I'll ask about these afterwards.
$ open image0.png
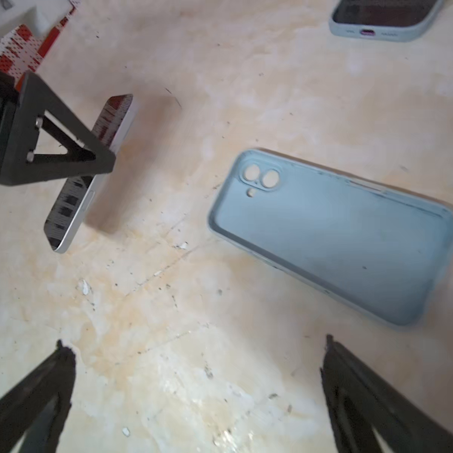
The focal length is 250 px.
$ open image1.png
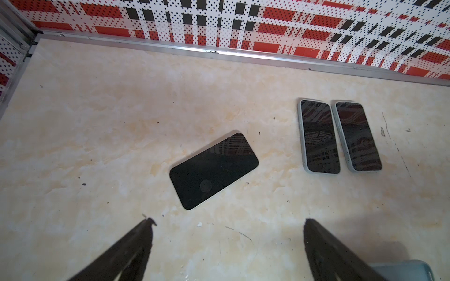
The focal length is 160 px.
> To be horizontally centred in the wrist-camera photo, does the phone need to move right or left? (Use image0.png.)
right
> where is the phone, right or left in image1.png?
right
